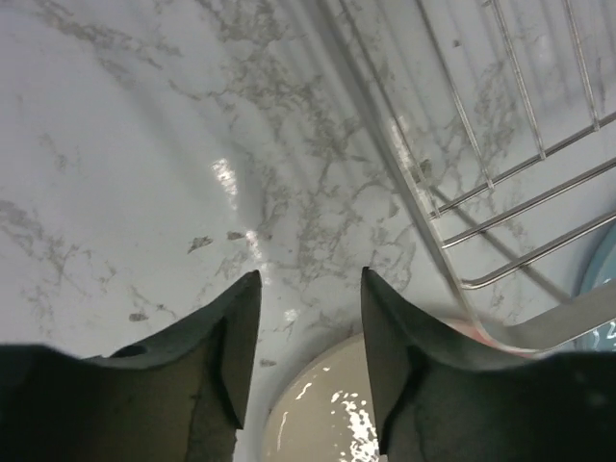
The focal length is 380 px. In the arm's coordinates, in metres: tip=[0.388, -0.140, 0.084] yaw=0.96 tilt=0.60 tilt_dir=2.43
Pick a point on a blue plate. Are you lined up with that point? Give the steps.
Blue plate: pixel (602, 269)
Spot straight below the gripper: (302, 229)
Gap right in the image ≈ 0.187 m
Gap up in the image ≈ -0.029 m
Image right, in the arm's axes = (cos(yaw), sin(yaw)) = (cos(0.96), sin(0.96)) = (0.574, 0.819)
Image up, in the arm's axes = (-sin(yaw), cos(yaw)) = (-0.819, 0.574)
Move = gap right · image right + gap up · image up = 0.187 · (0.574, 0.819) + (-0.029) · (-0.819, 0.574) = (0.131, 0.137) m
New position = tip + move = (0.388, -0.140) + (0.131, 0.137) = (0.519, -0.003) m
Distance to move = √(0.131² + 0.137²) = 0.190 m
Lined up (within 0.02 m)? 0.190 ≥ 0.02, so no
